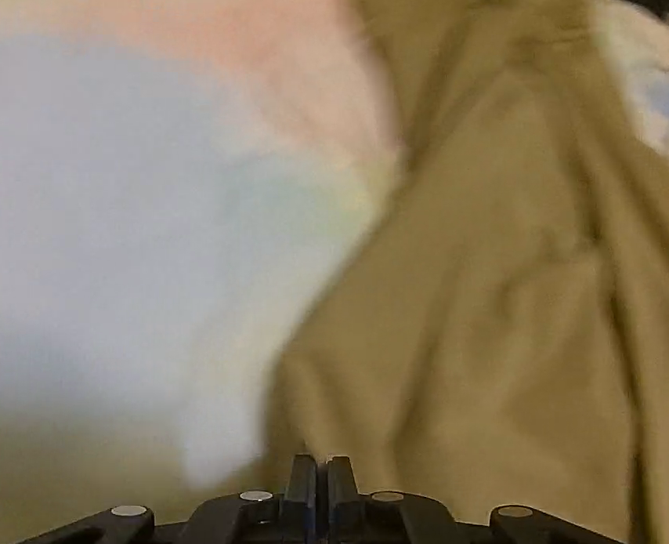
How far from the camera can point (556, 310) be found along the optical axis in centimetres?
27.9

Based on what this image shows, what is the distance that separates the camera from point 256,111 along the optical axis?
27.5 cm

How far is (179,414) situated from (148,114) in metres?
0.136

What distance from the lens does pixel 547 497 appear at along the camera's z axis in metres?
0.226

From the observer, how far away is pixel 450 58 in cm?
35.0

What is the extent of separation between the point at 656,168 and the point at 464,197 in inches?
7.28

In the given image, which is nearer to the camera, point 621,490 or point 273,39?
point 621,490

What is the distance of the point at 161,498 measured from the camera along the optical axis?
175 mm

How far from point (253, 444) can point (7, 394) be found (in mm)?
88

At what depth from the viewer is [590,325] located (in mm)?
282

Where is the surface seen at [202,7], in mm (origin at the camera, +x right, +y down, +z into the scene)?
(-71, -147, 294)

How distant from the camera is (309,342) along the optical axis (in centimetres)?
22.6

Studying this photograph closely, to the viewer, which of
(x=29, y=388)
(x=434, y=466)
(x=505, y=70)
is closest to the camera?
(x=29, y=388)

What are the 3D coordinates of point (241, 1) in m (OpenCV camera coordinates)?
(-0.052, -0.156, 0.309)

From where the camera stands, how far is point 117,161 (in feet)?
0.760

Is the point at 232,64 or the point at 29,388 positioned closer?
the point at 29,388

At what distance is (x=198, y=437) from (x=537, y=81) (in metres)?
0.316

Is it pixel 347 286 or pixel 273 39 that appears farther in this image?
pixel 273 39

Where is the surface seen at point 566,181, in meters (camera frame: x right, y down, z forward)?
(0.139, -0.056, 0.330)

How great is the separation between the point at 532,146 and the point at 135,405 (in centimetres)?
26.3

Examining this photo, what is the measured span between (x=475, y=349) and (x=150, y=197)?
15.4 centimetres

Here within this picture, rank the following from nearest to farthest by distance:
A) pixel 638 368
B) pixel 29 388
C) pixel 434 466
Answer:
pixel 29 388, pixel 434 466, pixel 638 368

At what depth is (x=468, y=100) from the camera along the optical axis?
33.0cm
